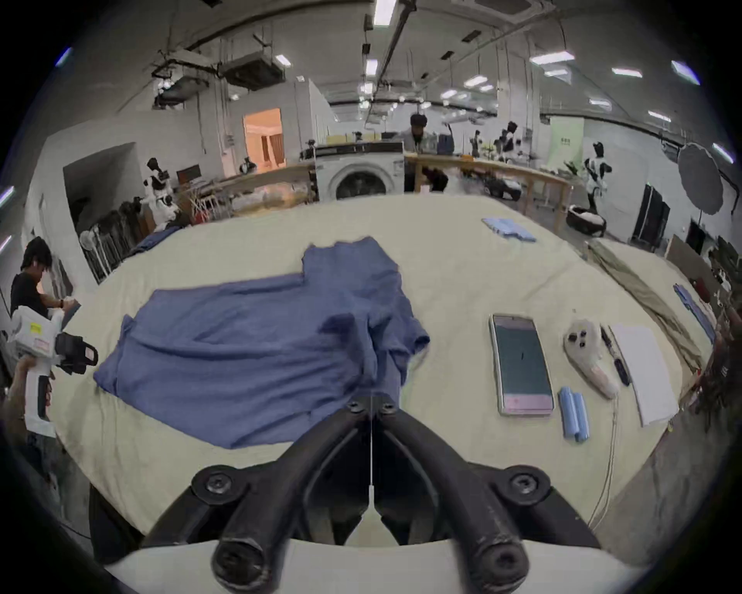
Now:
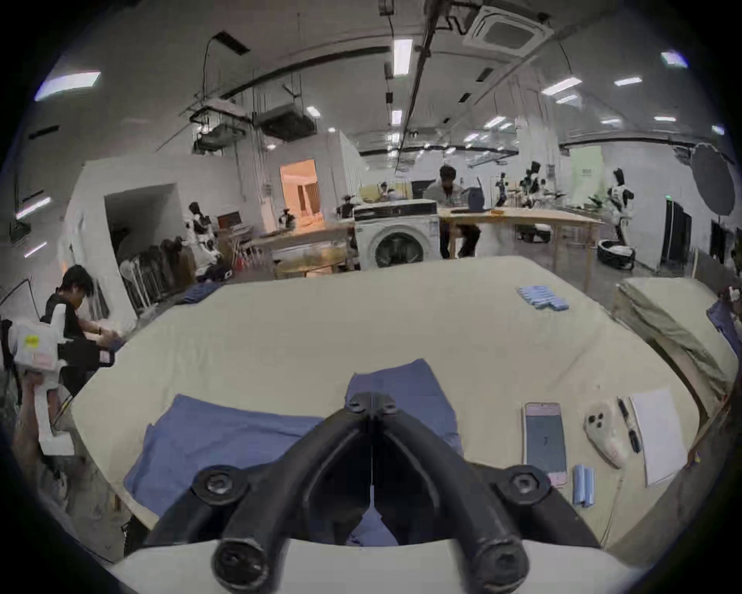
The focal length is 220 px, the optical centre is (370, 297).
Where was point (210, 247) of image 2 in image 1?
[169, 203]
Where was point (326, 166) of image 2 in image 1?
[293, 115]
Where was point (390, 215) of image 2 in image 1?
[354, 153]
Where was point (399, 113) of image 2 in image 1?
[374, 64]
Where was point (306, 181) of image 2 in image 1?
[270, 131]
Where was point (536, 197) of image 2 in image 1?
[510, 156]
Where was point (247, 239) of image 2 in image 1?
[207, 192]
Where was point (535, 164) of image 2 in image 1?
[512, 124]
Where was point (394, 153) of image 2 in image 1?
[366, 105]
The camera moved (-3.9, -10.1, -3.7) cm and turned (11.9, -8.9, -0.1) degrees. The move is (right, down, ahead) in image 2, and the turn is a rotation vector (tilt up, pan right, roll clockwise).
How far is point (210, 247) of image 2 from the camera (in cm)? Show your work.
Match in image 1: (169, 203)
Lens distortion: too large to triangulate
Depth ~ 325.1 cm
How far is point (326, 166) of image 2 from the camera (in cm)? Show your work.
Match in image 1: (293, 115)
Lens distortion: too large to triangulate
Depth ~ 557.1 cm
